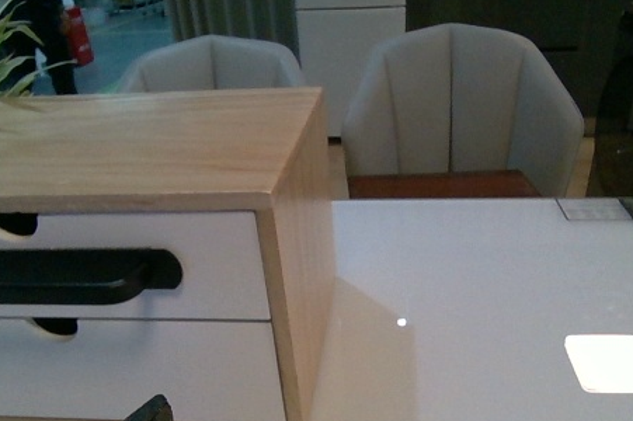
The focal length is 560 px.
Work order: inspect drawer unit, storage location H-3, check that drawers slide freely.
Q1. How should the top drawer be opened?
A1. Grip the black handle and pull gently.

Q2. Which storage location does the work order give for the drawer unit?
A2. The work order gives storage location H-3.

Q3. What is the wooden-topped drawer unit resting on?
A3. The drawer unit is on the glossy white tabletop.

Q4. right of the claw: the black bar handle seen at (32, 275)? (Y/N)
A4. N.

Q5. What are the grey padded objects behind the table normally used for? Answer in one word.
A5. Sitting

